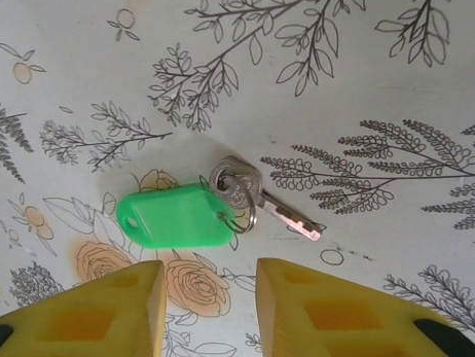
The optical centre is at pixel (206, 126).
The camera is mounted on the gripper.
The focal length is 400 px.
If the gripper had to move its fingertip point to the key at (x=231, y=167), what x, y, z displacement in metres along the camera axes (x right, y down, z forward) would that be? [0.006, -0.024, 0.023]
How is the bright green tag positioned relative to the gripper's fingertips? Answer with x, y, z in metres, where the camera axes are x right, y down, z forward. [-0.011, -0.006, 0.036]
